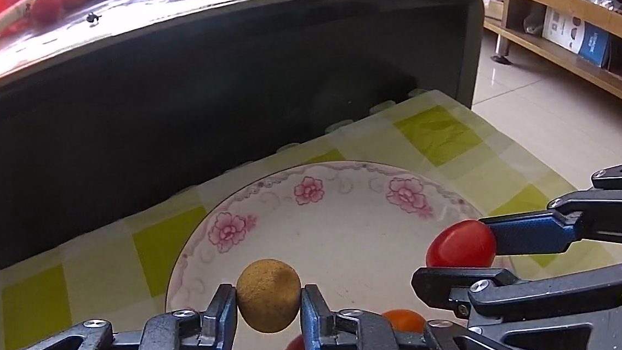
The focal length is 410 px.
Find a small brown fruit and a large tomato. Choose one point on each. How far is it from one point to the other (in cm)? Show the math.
Small brown fruit: at (268, 286), depth ≈ 14.3 cm
Large tomato: at (466, 244), depth ≈ 16.0 cm
Difference in the image plane ≈ 8.5 cm
Depth difference = 16.0 − 14.3 = 1.7 cm
Distance = √(difference in the image plane² + depth difference²) = √(8.5² + 1.7²) = 8.7 cm
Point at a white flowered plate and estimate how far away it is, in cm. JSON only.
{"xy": [354, 227], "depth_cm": 25.2}
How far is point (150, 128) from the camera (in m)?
0.259
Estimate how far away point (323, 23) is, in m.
0.268
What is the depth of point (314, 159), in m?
0.309
